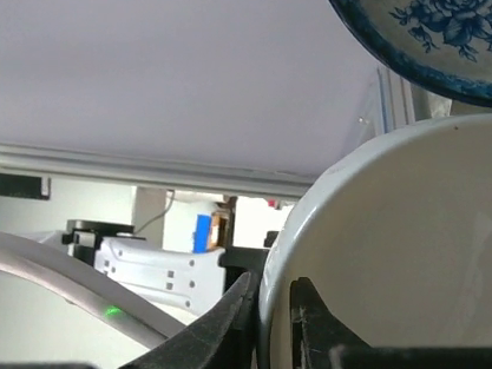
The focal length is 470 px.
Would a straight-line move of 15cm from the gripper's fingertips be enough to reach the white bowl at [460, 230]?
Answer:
Yes.
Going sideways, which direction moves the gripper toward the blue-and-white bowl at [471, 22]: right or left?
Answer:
right
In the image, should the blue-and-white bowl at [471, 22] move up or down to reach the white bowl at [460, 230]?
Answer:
down
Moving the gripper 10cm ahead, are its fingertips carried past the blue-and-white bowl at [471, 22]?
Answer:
Yes.
